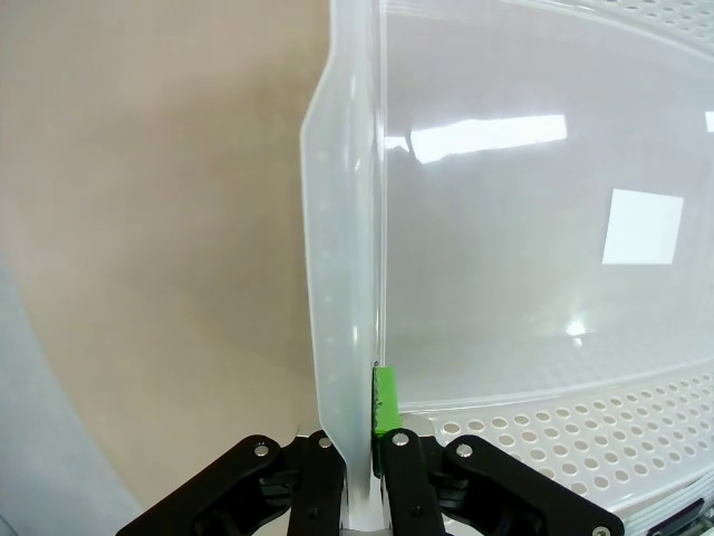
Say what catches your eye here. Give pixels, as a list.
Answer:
- basket (339,279)

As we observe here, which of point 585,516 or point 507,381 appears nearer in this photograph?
point 585,516

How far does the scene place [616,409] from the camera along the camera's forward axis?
18.6 cm

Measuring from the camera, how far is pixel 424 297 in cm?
17.9

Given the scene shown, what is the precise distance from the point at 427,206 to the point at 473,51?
6.7 cm

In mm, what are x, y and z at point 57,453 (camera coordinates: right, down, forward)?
(-213, 128, 211)

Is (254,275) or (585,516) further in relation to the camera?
(254,275)

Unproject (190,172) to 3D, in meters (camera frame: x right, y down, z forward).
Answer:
(-0.066, -0.040, 0.148)

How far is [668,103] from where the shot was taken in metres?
0.15

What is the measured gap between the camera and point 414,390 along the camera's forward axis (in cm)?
19.9

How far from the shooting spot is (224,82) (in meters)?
0.14

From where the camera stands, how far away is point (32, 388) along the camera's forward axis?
0.621ft

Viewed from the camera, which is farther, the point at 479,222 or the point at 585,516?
the point at 479,222

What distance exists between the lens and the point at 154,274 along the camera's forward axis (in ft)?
0.54

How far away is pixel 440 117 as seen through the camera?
149mm

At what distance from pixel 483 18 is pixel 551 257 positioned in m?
0.11

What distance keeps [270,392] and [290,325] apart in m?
0.04

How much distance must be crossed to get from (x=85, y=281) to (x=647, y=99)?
0.28 metres
